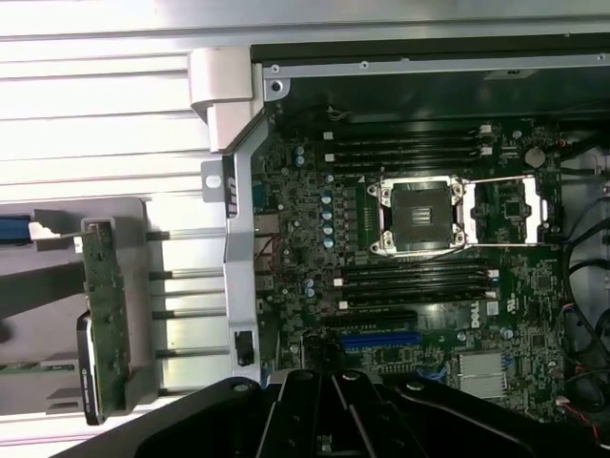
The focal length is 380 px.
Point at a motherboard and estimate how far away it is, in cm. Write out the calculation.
Location: (407, 240)
Edge pixels: (406, 125), (409, 372)
Span in the image = sqrt((409 - 406)^2 + (372 - 125)^2) = 247 px
Real span: about 23.8 cm
Distance from the camera = focal length * real span / span in the image = 380 * 23.8 / 247 = 36.6 cm
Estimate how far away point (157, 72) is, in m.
0.366
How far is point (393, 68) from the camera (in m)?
0.208
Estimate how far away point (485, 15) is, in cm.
36.2
